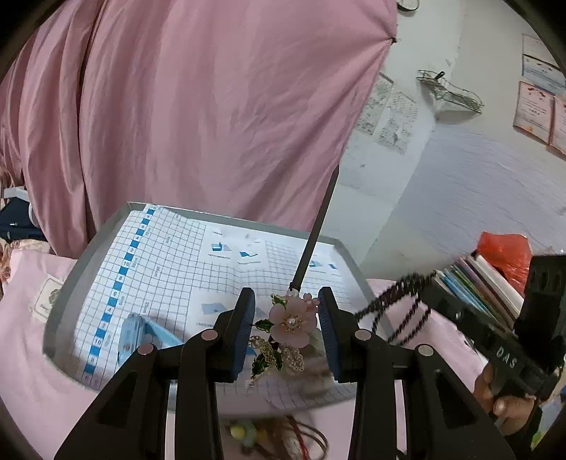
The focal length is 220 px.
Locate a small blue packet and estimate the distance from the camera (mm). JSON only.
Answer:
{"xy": [142, 333], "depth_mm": 128}

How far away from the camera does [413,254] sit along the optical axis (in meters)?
0.934

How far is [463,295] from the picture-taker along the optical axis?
34.9 cm

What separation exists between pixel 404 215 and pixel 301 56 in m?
0.880

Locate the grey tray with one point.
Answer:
(64,301)

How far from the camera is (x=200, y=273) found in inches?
9.47

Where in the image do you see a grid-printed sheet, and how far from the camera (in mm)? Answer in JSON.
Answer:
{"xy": [170, 262], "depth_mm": 231}

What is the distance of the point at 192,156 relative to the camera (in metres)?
0.611

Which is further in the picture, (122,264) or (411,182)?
(411,182)

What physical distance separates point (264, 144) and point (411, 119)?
707mm

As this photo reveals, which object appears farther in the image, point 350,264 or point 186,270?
point 350,264

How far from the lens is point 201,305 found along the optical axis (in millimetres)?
207

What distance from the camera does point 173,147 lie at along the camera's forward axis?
22.79 inches

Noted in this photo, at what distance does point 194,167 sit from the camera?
2.083ft

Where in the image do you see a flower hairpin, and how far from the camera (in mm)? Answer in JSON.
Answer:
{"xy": [288, 320], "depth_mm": 102}

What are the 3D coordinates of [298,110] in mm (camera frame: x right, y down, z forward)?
(41, -391, 581)

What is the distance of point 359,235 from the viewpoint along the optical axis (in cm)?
110.4

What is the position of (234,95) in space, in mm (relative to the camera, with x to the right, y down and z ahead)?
(-143, -410, 515)

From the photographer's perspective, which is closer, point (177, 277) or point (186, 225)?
point (177, 277)

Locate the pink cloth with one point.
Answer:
(32, 372)

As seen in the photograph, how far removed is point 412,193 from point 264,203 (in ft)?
2.475

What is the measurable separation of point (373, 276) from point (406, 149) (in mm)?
713
